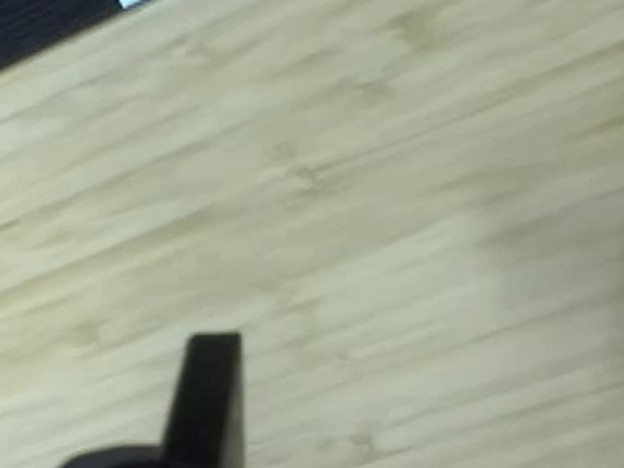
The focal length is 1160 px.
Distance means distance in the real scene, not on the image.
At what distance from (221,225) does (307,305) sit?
0.084ft

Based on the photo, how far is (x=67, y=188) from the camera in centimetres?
24.8

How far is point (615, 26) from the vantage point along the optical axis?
21.5 centimetres

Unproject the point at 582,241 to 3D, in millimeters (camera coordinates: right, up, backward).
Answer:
(55, -1, -235)

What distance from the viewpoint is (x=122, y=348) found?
10.36 inches

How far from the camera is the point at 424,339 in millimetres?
251

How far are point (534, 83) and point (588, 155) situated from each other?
0.061 ft

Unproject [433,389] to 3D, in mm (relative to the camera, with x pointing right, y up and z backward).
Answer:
(27, -35, -256)

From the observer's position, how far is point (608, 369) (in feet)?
0.808

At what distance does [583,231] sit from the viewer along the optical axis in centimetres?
23.4

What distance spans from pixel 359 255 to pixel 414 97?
0.122 ft

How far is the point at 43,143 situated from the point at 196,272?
0.042m

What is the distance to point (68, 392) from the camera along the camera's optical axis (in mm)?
271

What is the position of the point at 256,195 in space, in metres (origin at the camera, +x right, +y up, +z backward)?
(-0.011, 0.008, -0.242)

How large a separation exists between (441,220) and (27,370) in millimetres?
104

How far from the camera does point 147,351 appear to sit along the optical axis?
0.262 meters

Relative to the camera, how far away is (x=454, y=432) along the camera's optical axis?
26.0cm
